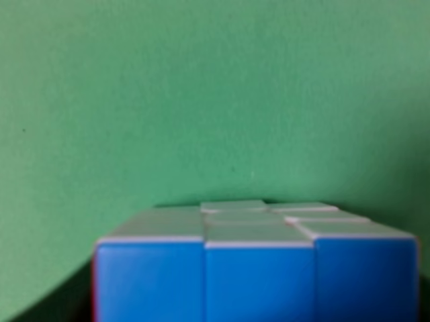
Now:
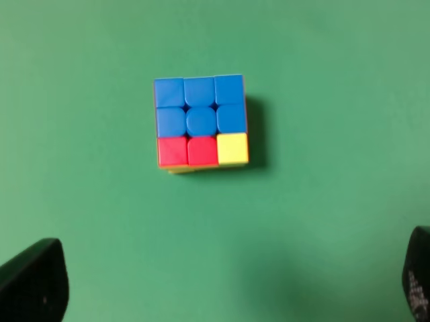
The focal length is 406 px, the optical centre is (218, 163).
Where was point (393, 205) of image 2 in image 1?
out of view
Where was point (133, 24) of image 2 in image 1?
[74, 10]
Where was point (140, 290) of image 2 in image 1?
out of view
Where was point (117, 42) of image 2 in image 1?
[34, 57]
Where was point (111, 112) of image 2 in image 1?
[21, 232]
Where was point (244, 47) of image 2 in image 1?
[359, 81]
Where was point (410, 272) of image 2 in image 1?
on the gripper
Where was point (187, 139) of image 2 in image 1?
out of view
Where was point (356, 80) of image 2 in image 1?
out of view
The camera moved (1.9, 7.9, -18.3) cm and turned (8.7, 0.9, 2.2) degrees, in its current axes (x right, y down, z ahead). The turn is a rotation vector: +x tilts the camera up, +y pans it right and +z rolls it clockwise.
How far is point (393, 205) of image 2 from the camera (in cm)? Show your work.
In image 1: out of view, so can't triangulate
Depth: about 30.5 cm
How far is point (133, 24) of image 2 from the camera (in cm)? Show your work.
In image 1: (74, 10)
Lens distortion: small
With the camera's turn undone = (74, 10) rotated by (-8.7, -0.9, -2.2) degrees = (69, 82)
Parallax in x = 69 - 133 = -64 px
Pixels from centre = 69 - 218 = -149 px
Depth = (focal length * move right - pixels from centre * move ahead) / parallax = (406 * 1.9 - (-149) * (-18.3)) / (-64) = (771.4 - 2726.7) / (-64) = -1955.3 / (-64) = 30.6 cm
